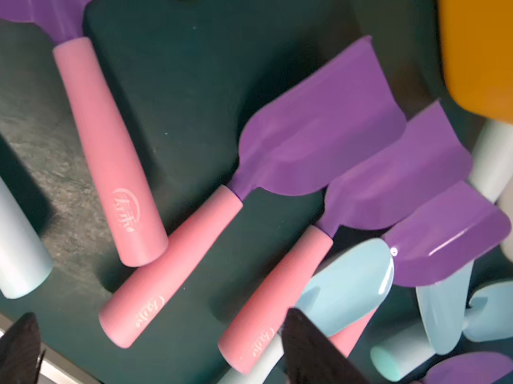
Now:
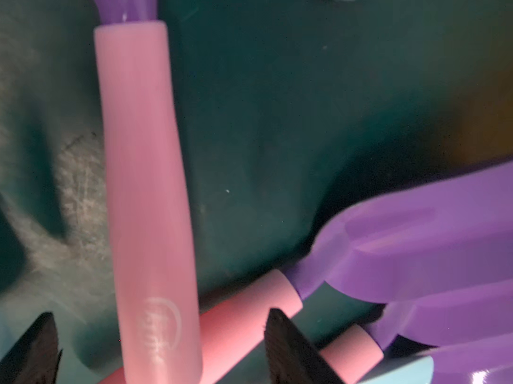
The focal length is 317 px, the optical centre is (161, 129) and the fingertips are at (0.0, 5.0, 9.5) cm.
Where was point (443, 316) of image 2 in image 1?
[377, 201]
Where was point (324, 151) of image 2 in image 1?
[222, 92]
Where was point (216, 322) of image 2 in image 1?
[184, 230]
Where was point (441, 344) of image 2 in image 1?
[385, 226]
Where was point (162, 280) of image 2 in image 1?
[120, 179]
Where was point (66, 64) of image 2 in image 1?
[44, 75]
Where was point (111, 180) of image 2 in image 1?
[80, 131]
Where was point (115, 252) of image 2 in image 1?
[93, 175]
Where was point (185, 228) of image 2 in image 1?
[126, 144]
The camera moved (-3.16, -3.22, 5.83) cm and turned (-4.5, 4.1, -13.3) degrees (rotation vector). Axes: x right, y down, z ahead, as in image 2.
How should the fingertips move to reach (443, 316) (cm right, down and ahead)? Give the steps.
In image 1: (377, 201)
Lens distortion: small
Corrected for the turn = (377, 201) rotated by (4.5, -4.1, 13.3) degrees = (324, 215)
Disparity in x = 324 - 443 = -119 px
Pixels from centre = 324 - 161 = 163 px
Depth = (focal length * move right - pixels from centre * move ahead) / disparity = (317 * (-3.16) - 163 * 5.83) / (-119) = (-1001.72 - 950.29) / (-119) = -1952.01 / (-119) = 16.4 cm
Right of the camera ≈ 14.7 cm
Down from the camera ≈ 9.1 cm
Offset = (right, down, depth) - fingertips = (14.7, 9.1, 16.4) - (0.0, 5.0, 9.5) = (14.7, 4.1, 6.9) cm
Between the fingers? no
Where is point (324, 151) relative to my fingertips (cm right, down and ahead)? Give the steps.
In image 1: (222, 92)
Lens distortion: small
Corrected for the turn = (222, 92) rotated by (4.5, -4.1, 13.3) degrees = (209, 80)
Disparity in x = 209 - 324 = -115 px
Pixels from centre = 209 - 161 = 48 px
Depth = (focal length * move right - pixels from centre * move ahead) / disparity = (317 * (-3.16) - 48 * 5.83) / (-115) = (-1001.72 - 279.84) / (-115) = -1281.56 / (-115) = 11.1 cm
Right of the camera = (x - centre x) * depth / focal length = (324 - 161) * 11.1 / 317 = 5.7 cm
Down from the camera = (y - centre y) * depth / focal length = (151 - 129) * 11.1 / 317 = 0.8 cm
Offset = (right, down, depth) - fingertips = (5.7, 0.8, 11.1) - (0.0, 5.0, 9.5) = (5.7, -4.2, 1.6) cm
Between the fingers? no
